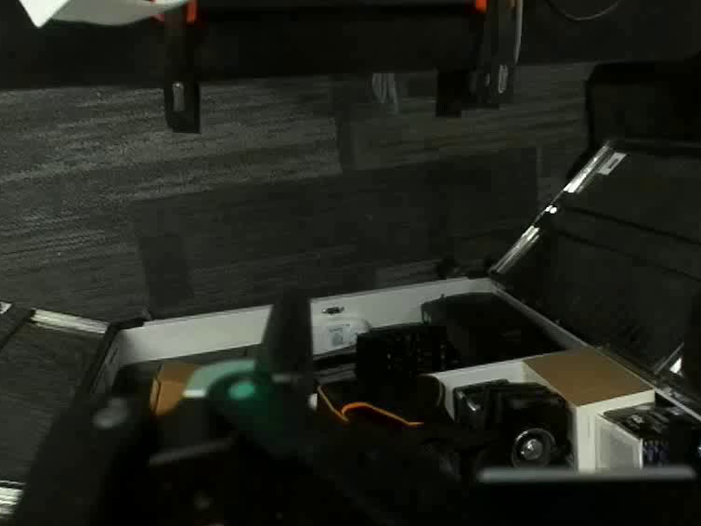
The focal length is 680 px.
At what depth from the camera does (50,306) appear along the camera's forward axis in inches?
65.44

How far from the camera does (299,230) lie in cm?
175.4

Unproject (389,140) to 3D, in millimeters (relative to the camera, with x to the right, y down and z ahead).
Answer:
(101, -311, 1749)

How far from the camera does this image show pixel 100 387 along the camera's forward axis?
1315 millimetres

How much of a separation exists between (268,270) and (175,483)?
1659 millimetres

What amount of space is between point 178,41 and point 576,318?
40.75 inches

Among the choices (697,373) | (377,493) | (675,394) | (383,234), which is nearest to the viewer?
(377,493)

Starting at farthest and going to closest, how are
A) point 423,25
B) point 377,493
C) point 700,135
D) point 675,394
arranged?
1. point 700,135
2. point 675,394
3. point 423,25
4. point 377,493

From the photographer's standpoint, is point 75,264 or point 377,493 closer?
point 377,493

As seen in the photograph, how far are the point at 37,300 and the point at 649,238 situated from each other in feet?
4.493

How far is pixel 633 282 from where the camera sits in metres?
1.230

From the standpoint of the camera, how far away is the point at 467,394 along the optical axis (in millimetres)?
1122

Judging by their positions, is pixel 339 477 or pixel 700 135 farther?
pixel 700 135

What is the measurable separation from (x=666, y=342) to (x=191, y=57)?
2.906ft

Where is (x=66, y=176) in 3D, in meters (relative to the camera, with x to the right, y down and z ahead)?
(-0.651, -0.198, 1.619)

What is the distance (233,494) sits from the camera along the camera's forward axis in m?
0.116

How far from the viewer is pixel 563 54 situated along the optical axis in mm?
528

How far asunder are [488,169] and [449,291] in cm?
35.1

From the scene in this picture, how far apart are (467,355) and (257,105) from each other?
792 mm

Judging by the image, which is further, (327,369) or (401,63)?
(327,369)

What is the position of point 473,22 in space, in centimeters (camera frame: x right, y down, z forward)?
(9.2, -17.8, 50.8)

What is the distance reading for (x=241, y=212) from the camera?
171.6 centimetres

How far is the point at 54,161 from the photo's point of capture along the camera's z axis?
5.273ft
